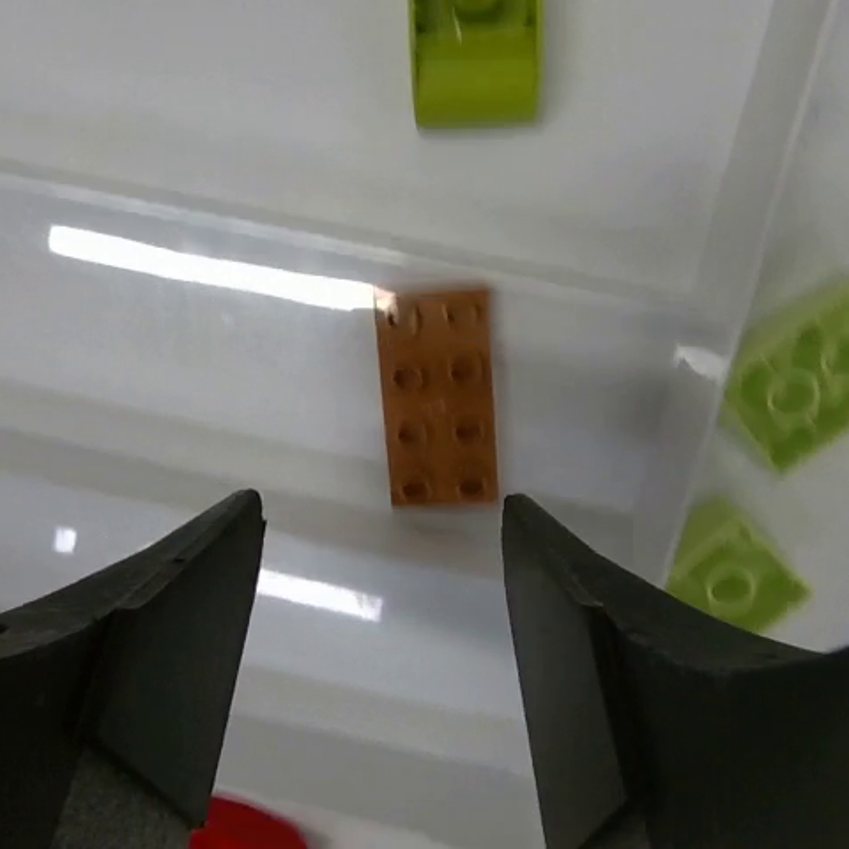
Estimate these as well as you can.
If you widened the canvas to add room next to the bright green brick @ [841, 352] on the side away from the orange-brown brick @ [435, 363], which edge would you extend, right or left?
right
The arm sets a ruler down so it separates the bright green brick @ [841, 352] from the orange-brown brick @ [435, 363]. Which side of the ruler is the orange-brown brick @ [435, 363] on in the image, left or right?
left
